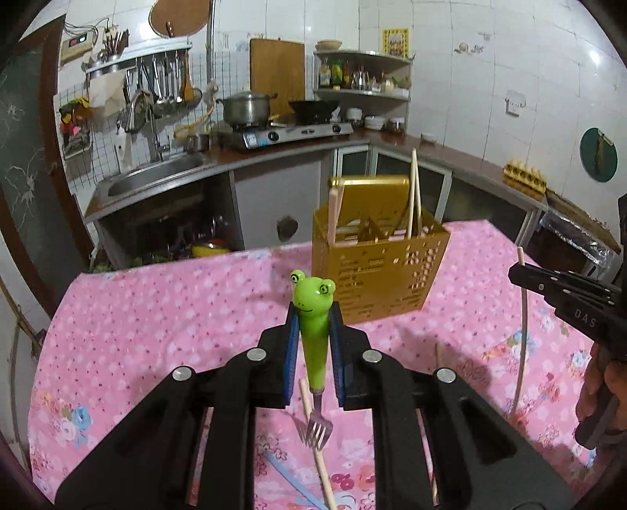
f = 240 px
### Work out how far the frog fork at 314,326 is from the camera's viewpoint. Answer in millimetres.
About 108 mm.

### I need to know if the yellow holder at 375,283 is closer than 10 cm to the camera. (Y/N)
N

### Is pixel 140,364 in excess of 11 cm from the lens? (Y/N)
Y

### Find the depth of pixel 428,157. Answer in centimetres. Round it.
Roughly 111 cm from the viewpoint.

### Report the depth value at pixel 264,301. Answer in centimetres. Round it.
Roughly 33 cm.

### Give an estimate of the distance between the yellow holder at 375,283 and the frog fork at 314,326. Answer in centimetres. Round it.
approx 17 cm

